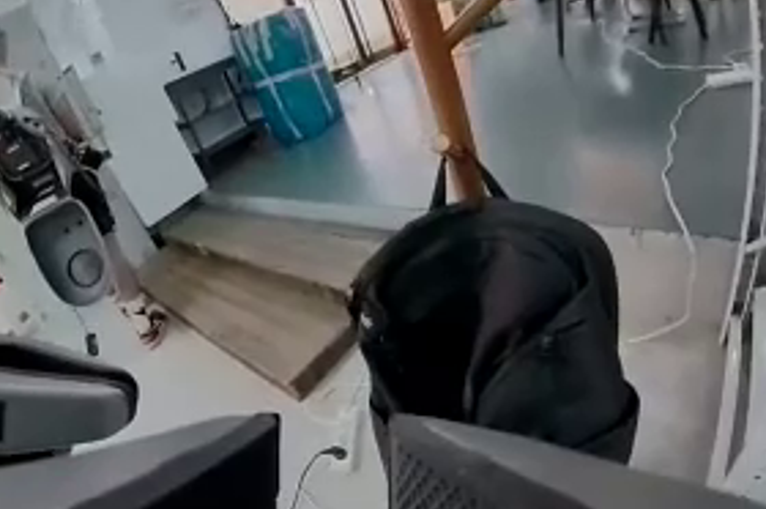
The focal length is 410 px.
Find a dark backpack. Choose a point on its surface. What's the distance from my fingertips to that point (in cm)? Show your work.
Where the fingertips would meet: pixel (314, 412), depth ≈ 10.7 cm
Dark backpack: pixel (488, 310), depth ≈ 39.0 cm
Ahead = object depth - fingertip depth = 39.0 - 10.7 = 28.3 cm
Right of the fingertips ≈ 15.5 cm
Down from the fingertips ≈ 3.8 cm
Total distance = √(ahead² + right² + down²) = √(28.3² + 15.5² + 3.8²) = 32.5 cm
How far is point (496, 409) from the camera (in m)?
0.41
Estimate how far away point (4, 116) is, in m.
1.26
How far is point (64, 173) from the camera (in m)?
1.38
